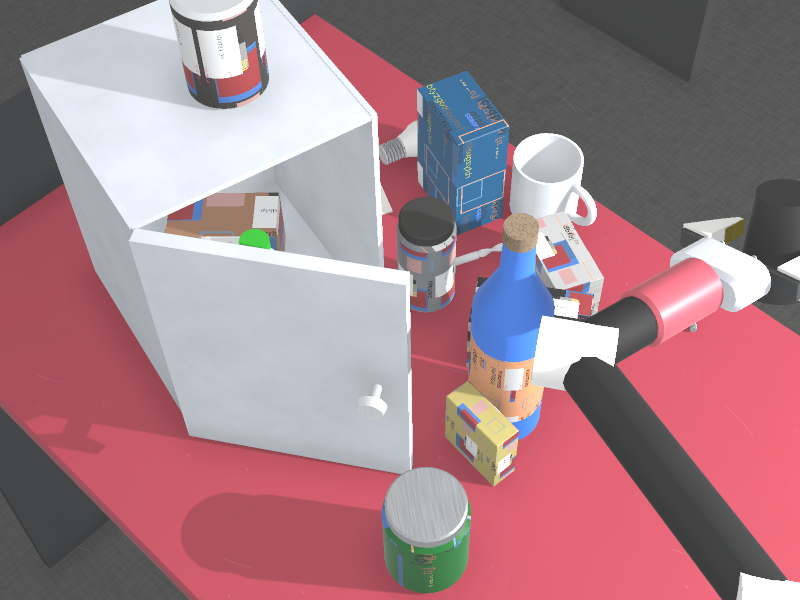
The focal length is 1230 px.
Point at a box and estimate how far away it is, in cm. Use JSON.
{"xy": [481, 433], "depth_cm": 117.5}
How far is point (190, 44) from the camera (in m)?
1.033
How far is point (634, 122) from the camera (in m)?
2.529
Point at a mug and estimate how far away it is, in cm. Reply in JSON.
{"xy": [549, 167], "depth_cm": 144.3}
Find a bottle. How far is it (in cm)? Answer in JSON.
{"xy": [510, 327], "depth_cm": 110.0}
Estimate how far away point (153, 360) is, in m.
1.295
